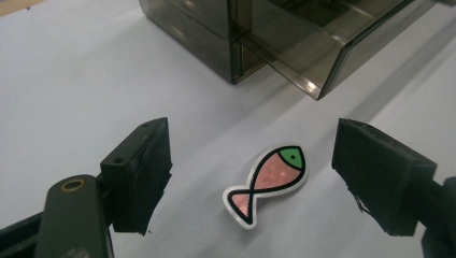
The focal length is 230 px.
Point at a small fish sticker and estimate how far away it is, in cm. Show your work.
Location: (278, 174)
Endpoints: (253, 166), (278, 194)
Apparent span = sqrt((278 - 253)^2 + (194 - 166)^2) = 38 px
Physical span: about 1.8 cm
Depth = focal length * physical span / apparent span = 230 * 1.8 / 38 = 10.9 cm
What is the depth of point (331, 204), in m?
0.115
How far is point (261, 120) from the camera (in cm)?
14.7
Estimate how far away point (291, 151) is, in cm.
12.8
